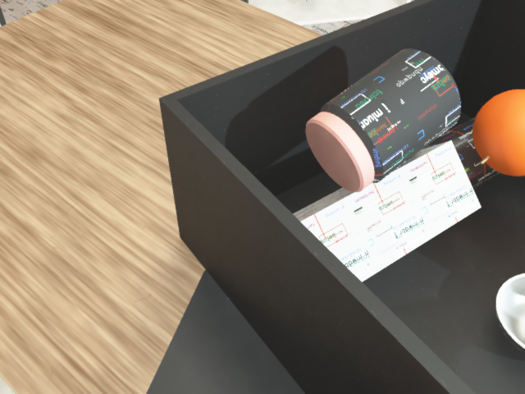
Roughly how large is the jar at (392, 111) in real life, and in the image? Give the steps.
Actual size: about 12.6 cm
Opposite edges: (322, 165), (447, 71)
Apparent size = sqrt((447 - 322)^2 + (165 - 71)^2) = 156 px
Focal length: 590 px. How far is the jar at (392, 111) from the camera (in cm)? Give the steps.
Depth = focal length * actual size / apparent size = 590 * 12.6 / 156 = 47.7 cm
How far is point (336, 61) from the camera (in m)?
0.55
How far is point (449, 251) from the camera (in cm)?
57.2
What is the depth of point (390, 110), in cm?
45.4
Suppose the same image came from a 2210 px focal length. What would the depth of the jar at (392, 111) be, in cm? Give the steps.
Depth = focal length * actual size / apparent size = 2210 * 12.6 / 156 = 178.5 cm
